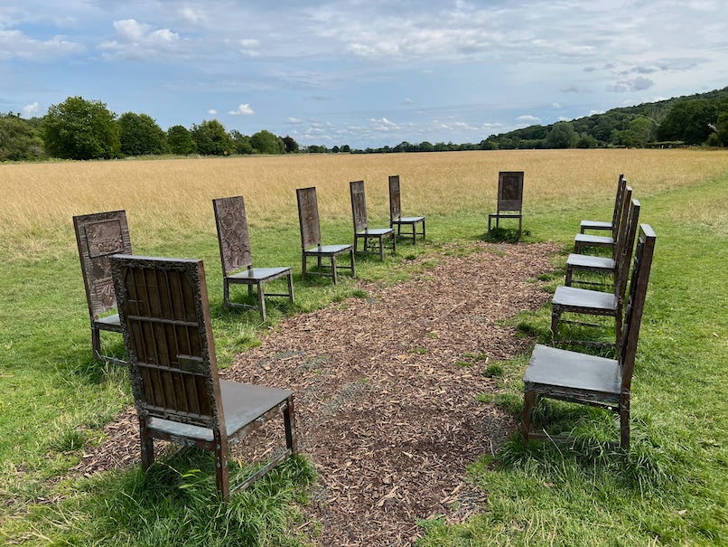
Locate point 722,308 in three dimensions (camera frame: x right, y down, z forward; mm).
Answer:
(4569, 449, 6027)

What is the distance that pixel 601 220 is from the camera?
14.0m

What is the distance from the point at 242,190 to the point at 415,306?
14832 mm

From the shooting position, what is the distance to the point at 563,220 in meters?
14.5

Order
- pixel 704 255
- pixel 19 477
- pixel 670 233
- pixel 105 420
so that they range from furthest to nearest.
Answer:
pixel 670 233
pixel 704 255
pixel 105 420
pixel 19 477

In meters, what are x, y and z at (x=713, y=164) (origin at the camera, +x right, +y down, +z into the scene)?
(22.27, -6.97, 30.14)

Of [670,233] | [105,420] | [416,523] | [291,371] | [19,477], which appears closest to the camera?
[416,523]

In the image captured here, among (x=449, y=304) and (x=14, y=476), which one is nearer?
(x=14, y=476)

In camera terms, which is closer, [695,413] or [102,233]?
[695,413]

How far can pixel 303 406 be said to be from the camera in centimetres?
429

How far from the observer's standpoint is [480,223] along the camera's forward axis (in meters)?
14.5

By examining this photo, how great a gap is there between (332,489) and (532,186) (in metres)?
20.2

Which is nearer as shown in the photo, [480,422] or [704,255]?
[480,422]

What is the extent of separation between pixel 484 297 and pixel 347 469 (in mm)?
4615

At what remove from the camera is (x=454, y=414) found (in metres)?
4.04

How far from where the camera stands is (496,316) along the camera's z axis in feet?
21.3

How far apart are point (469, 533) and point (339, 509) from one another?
2.66ft

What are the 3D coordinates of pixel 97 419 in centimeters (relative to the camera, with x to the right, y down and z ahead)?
(-231, 127, 410)

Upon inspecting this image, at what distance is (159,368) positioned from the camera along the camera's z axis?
8.79 feet

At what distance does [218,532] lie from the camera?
2.69 m

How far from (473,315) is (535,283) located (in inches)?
83.1

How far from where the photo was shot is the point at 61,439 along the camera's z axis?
3756 millimetres

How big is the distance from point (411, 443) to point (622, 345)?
1735 mm
